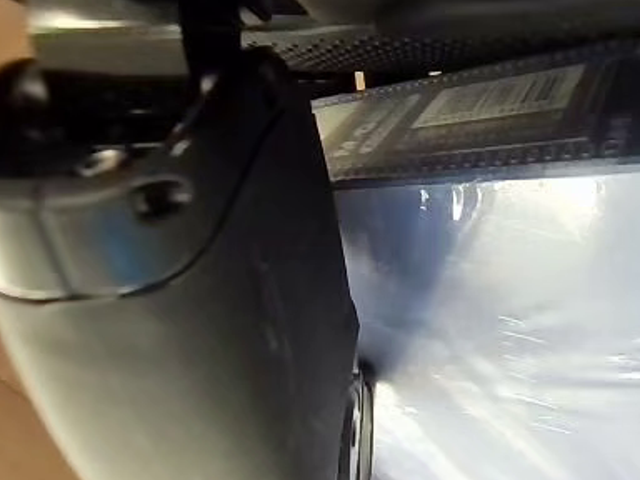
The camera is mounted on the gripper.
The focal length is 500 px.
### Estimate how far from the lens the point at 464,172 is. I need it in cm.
7

